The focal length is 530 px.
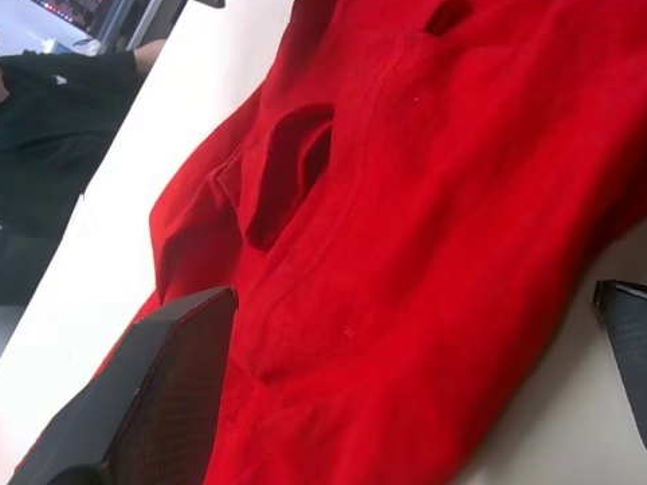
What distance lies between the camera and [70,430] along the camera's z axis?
0.063 meters

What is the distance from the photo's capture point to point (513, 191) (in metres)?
0.106

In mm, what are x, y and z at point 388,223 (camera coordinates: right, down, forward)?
(16, -5, 131)

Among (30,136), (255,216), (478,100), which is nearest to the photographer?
(478,100)

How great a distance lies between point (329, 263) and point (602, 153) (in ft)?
0.252

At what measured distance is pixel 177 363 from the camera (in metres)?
0.074

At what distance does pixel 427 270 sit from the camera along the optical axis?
121 millimetres

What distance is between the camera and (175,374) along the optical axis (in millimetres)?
72

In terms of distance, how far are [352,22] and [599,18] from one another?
116 millimetres

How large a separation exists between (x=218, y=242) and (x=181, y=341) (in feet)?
0.507

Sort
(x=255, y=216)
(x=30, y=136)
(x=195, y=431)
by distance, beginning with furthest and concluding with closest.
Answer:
(x=30, y=136), (x=255, y=216), (x=195, y=431)

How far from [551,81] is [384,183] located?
4.8 cm

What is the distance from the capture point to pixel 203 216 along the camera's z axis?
229mm

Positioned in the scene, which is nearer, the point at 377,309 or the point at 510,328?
the point at 510,328

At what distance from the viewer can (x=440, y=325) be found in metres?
0.107

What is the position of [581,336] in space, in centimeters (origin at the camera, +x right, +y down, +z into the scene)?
(4.9, 1.8, 9.5)

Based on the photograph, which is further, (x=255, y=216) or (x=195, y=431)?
(x=255, y=216)

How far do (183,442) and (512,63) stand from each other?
0.313ft

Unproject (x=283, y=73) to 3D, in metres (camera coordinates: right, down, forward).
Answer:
(-0.018, -0.077, 0.243)

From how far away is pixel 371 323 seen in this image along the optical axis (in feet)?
0.439

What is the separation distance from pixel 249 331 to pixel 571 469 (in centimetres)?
9.3

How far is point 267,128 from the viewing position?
206mm
